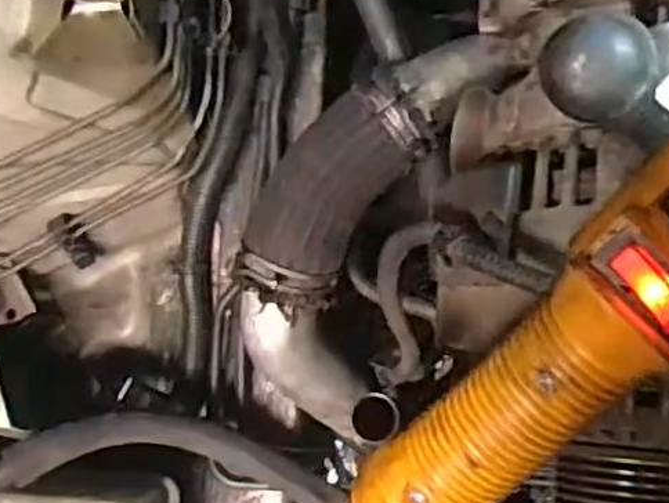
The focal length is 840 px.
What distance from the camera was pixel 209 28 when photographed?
58.2 cm

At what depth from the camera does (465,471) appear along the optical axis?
0.736 ft

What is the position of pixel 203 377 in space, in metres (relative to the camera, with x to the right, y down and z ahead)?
(-0.102, 0.099, 0.661)

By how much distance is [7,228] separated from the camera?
62.5 centimetres

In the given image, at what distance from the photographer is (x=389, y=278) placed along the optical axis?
0.970ft

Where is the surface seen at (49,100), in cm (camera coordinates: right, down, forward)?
(-19.7, -10.4, 58.9)

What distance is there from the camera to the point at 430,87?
0.520 m

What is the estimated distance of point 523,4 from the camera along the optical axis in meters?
0.471

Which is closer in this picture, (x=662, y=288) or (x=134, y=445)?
(x=662, y=288)

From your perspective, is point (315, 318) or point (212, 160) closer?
point (315, 318)

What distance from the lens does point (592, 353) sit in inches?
7.98

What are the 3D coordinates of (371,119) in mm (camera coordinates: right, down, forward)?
(22, -80, 515)

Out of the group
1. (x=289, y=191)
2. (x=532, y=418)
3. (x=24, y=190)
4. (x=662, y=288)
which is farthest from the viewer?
(x=24, y=190)

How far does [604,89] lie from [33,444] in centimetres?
44.9

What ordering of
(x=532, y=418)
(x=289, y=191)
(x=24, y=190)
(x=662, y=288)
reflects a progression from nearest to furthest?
(x=662, y=288) → (x=532, y=418) → (x=289, y=191) → (x=24, y=190)

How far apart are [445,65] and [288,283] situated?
16.8 centimetres

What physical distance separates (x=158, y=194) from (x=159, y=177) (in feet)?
0.054

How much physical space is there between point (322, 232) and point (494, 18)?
6.54 inches

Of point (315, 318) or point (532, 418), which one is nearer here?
point (532, 418)

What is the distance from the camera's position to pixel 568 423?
212 millimetres

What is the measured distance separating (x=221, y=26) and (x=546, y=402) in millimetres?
447

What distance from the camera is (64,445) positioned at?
1.887ft

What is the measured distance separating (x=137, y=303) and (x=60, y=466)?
0.478ft
